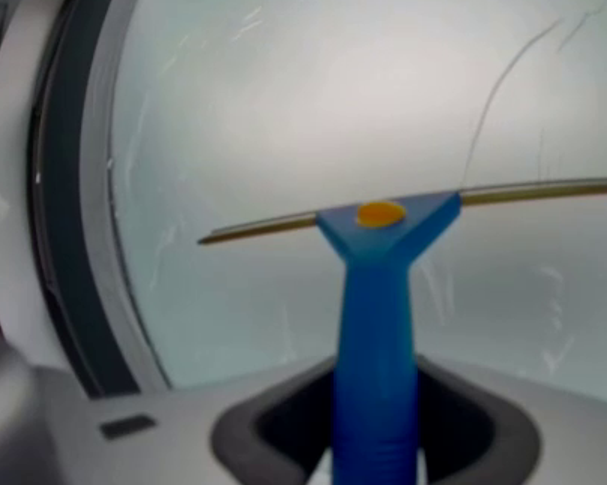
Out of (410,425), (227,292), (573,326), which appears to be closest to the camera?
(410,425)

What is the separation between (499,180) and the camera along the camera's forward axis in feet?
0.353

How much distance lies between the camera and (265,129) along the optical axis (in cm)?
18.7

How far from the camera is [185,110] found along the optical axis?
234 millimetres

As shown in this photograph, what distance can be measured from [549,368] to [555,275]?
0.297 ft

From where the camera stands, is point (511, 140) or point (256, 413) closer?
point (256, 413)

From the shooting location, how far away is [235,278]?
0.234 meters

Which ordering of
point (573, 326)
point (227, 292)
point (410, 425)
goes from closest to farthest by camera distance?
point (410, 425) → point (573, 326) → point (227, 292)

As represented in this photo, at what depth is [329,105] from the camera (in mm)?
156

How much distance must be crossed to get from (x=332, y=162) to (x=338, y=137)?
0.76 inches

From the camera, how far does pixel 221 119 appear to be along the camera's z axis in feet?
0.685

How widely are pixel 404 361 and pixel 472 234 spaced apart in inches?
4.12

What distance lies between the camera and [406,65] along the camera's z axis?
12.4 centimetres

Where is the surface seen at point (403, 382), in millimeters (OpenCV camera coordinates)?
(33, 51, 67)

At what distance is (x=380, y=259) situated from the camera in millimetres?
92

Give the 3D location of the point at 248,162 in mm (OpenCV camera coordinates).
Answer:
(-50, -69, 200)

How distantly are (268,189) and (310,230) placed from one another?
0.051 m

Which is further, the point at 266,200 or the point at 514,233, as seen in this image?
the point at 266,200

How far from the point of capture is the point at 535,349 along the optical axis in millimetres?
106

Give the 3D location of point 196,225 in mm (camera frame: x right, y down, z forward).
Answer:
(-117, -18, 249)

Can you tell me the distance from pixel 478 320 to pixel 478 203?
0.089 metres

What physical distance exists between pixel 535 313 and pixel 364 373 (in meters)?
0.151

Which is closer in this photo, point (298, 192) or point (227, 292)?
point (298, 192)
